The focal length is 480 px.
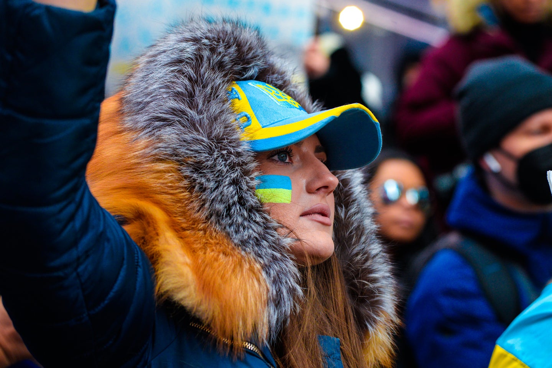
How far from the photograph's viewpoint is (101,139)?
1.38m

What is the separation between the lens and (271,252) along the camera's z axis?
124 cm

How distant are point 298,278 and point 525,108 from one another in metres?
1.54

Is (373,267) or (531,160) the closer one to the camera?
(373,267)

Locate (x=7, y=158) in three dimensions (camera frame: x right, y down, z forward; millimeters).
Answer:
(-427, -41, 768)

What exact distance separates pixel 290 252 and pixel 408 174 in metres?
1.76

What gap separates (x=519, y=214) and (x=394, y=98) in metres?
2.53

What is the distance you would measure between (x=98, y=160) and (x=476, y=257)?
5.32ft

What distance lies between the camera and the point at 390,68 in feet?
15.9

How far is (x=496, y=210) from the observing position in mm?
2297

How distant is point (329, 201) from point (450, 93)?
6.60ft

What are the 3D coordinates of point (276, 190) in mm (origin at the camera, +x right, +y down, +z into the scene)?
(3, 19, 1344)

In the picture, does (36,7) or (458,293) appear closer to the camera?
(36,7)

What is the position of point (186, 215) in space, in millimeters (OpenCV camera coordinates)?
(-222, 78, 1188)

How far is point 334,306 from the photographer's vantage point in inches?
60.5

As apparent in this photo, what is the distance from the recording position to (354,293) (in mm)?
1654

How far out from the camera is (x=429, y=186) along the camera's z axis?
10.2 ft

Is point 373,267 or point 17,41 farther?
point 373,267

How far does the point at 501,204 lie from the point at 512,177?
0.50 feet

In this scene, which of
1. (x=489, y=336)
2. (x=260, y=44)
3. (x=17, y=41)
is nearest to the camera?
(x=17, y=41)

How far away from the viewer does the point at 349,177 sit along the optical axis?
177cm

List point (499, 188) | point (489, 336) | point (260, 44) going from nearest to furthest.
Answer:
point (260, 44) < point (489, 336) < point (499, 188)

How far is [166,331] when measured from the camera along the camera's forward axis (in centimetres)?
113
